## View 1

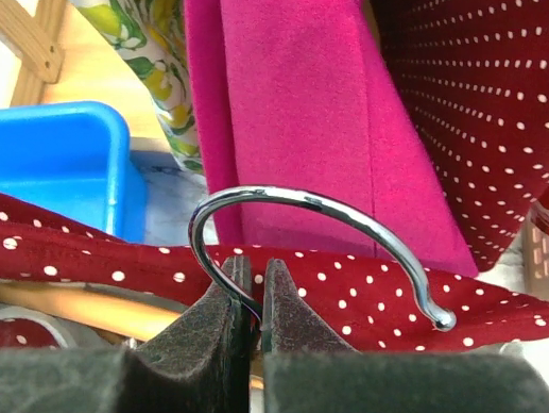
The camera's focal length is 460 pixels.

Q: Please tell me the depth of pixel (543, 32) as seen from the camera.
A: Around 16.7 cm.
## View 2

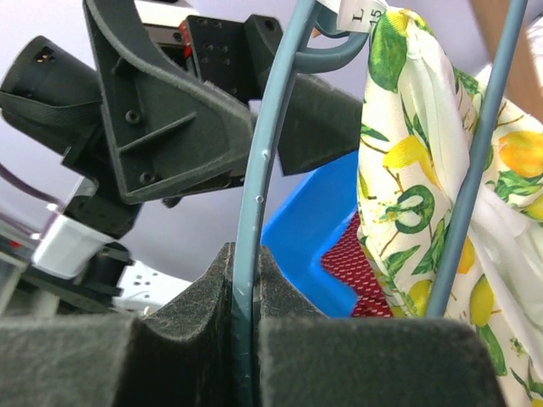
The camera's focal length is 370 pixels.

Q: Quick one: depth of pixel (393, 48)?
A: Around 11.8 cm.
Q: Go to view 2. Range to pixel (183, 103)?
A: Around 14.8 cm.
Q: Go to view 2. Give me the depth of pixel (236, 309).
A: Around 9.5 cm.
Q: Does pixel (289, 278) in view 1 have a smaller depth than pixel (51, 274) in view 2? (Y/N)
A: Y.
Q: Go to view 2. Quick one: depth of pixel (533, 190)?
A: Around 15.8 cm.
